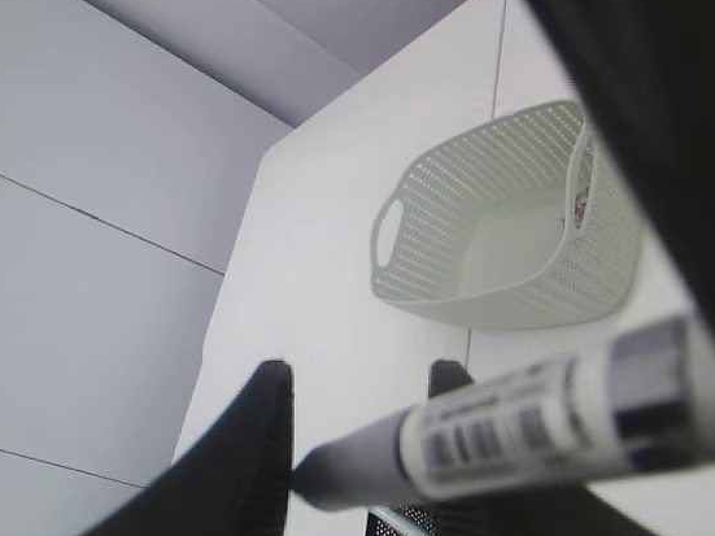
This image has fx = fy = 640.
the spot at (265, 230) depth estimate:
102.3 centimeters
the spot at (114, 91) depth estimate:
106.9 centimeters
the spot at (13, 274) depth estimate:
89.9 centimeters
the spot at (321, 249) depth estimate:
84.5 centimeters
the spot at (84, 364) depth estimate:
93.3 centimeters
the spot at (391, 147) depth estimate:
80.9 centimeters
